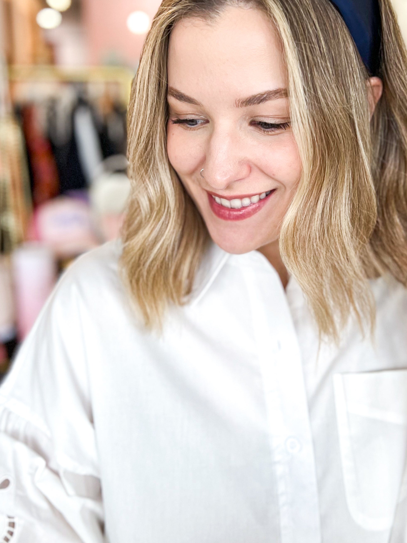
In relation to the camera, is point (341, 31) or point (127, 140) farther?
point (127, 140)

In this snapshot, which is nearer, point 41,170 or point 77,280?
point 77,280

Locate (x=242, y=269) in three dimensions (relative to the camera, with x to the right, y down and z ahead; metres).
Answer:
(0.06, 0.00, 0.95)

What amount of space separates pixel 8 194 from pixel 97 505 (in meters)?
2.25

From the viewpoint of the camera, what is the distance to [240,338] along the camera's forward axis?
919 mm

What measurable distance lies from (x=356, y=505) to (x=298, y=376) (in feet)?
0.67

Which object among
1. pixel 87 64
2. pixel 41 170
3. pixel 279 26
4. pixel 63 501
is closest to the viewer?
pixel 279 26

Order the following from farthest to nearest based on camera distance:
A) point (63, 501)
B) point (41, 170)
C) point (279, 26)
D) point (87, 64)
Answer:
point (87, 64)
point (41, 170)
point (63, 501)
point (279, 26)

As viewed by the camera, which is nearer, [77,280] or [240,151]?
[240,151]

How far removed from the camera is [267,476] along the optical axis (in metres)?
0.88

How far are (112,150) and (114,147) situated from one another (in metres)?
0.02

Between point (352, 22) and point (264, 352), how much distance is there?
46 centimetres

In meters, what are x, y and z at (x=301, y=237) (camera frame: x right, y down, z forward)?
(0.13, -0.05, 0.83)

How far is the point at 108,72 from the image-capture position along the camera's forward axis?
12.3ft

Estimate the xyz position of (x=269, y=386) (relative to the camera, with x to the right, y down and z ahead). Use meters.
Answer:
(0.10, 0.17, 0.90)

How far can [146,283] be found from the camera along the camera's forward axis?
0.92 meters

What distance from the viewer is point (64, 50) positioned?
872 centimetres

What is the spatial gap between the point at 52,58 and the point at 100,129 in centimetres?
517

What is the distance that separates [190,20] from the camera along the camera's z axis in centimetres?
77

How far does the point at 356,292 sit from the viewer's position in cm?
92

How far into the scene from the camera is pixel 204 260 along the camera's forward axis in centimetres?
98

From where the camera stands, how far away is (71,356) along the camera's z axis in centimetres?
90

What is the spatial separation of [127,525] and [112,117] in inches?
121
